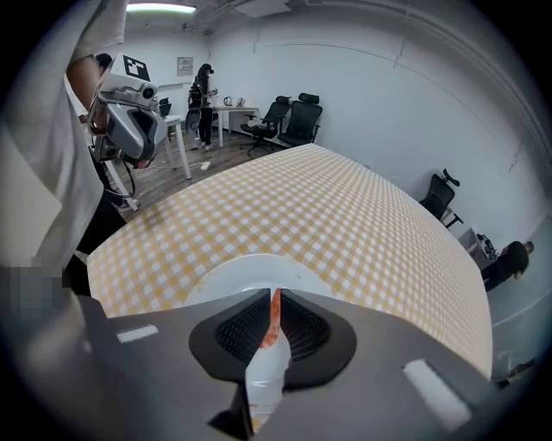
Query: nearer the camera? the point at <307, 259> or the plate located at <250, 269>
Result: The plate located at <250, 269>
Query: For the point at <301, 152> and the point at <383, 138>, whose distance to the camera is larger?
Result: The point at <383, 138>
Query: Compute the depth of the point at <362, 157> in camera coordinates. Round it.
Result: 178 centimetres
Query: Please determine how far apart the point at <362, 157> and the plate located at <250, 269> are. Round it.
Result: 246 centimetres
